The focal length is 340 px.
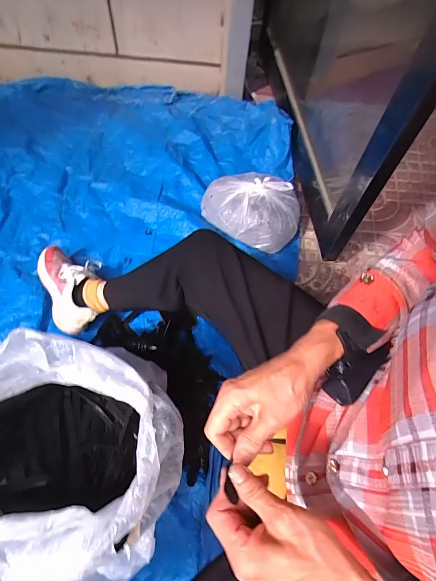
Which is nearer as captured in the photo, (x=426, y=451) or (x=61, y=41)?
(x=426, y=451)

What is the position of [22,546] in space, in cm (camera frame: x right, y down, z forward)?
(-21.6, 28.3, 32.4)

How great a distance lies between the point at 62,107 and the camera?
3.894 feet

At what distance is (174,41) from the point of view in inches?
46.05

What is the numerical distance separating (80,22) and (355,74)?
0.98 meters

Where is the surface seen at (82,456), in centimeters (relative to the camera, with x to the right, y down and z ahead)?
(-18.1, 22.4, 41.4)

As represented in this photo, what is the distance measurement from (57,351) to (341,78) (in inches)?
57.37

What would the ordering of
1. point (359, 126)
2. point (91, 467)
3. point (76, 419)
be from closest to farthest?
point (91, 467) < point (76, 419) < point (359, 126)

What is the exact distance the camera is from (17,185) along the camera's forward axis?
1.05 meters

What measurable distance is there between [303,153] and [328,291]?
0.46m

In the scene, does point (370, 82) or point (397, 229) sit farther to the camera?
point (370, 82)

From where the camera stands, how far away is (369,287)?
13.00 inches

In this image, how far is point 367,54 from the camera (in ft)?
4.66

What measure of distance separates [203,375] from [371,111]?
43.92 inches

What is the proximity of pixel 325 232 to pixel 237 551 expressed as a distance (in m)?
0.88

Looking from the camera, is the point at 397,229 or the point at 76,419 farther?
the point at 397,229

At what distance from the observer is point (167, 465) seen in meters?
0.42

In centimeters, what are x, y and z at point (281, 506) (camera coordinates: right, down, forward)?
(4.6, 16.0, 22.9)

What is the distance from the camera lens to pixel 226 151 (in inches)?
46.66

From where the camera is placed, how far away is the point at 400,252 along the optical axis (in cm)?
34.8

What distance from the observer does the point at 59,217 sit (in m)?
1.01

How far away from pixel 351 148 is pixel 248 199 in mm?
455

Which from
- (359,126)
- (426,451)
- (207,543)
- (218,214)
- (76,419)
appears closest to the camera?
(426,451)
